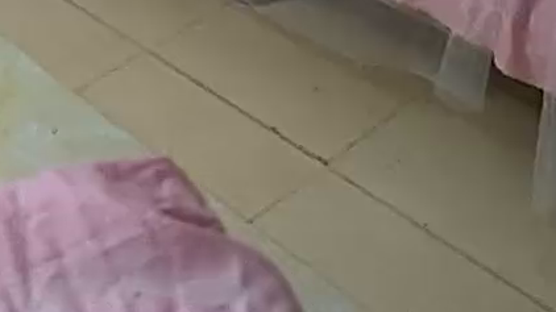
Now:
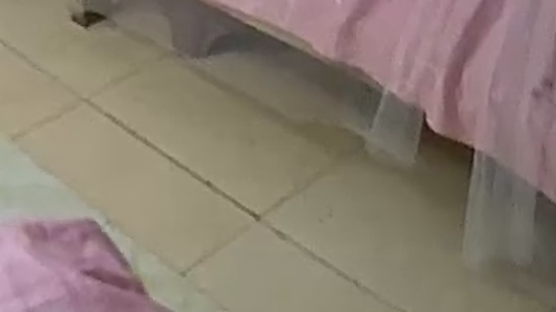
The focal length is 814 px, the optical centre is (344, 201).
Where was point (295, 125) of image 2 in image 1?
[361, 71]
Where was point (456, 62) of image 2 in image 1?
[524, 4]
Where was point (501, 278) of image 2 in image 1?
out of view
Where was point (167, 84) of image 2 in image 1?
[231, 33]
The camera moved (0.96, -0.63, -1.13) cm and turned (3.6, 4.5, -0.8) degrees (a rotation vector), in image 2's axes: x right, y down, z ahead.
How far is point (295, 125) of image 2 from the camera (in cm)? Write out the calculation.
In image 1: (361, 71)
Lens distortion: small
With the camera's turn undone = (361, 71) rotated by (-3.6, -4.5, 0.8) degrees = (299, 123)
Shift in x = 299 − 295 = 4 px, too small to triangulate
Estimated depth ≈ 162.5 cm
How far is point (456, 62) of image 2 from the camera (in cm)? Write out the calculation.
In image 1: (524, 4)
Lens distortion: too large to triangulate
Estimated depth ≈ 123.1 cm
